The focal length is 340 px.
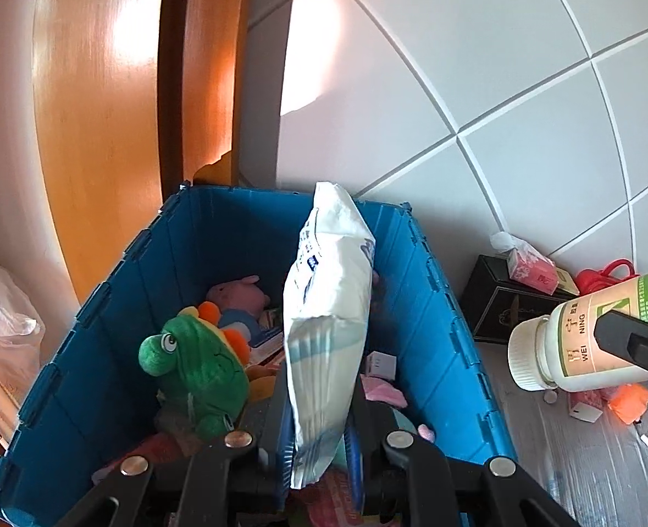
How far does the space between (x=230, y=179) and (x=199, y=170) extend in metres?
0.061

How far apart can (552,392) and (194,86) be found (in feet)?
3.117

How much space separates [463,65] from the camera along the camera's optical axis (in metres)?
0.544

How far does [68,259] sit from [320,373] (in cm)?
80.3

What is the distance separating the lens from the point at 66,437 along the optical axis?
201mm

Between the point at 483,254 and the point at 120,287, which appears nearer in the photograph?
the point at 120,287

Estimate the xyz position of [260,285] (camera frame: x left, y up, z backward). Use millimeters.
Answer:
(126, -44, -663)

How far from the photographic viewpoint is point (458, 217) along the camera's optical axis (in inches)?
28.62

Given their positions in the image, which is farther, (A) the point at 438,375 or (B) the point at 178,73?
(B) the point at 178,73

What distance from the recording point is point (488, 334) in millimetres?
740

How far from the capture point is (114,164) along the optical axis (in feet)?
1.666

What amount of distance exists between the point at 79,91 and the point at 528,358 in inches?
27.84

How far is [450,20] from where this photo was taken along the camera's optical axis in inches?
19.44

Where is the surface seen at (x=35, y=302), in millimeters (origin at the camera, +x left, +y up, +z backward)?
(1047, -119, -886)

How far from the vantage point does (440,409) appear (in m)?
0.319

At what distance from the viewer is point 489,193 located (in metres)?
0.692

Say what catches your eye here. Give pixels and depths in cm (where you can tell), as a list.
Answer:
- white pill bottle (586,346): 11.9 cm
- worktop (608,494)
- pink tissue pack (531,269): 63.7 cm
- white wipes pack (330,335): 7.3 cm
- green frog toy (198,373): 28.2 cm
- pink pig toy (237,294): 61.0 cm
